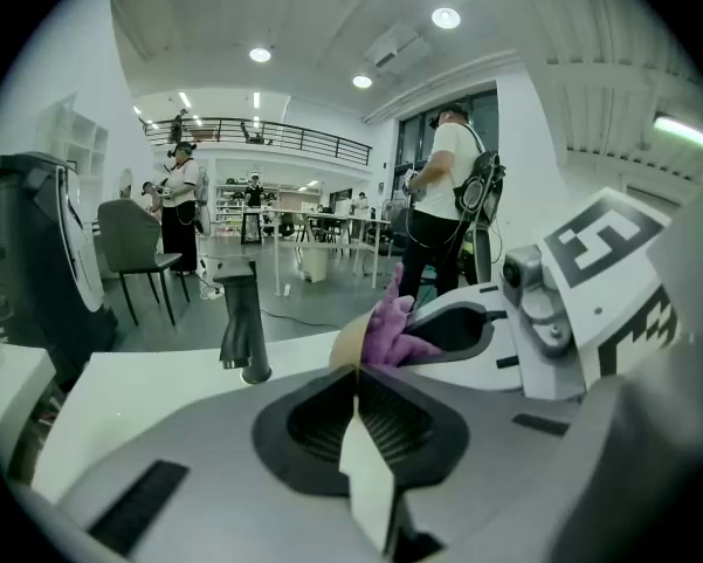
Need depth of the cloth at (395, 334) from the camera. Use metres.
approx. 0.13 m

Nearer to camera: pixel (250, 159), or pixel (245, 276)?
pixel (245, 276)

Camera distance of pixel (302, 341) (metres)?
approx. 0.31 m

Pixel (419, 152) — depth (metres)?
approx. 3.74 m

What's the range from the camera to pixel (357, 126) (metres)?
approx. 4.19 m

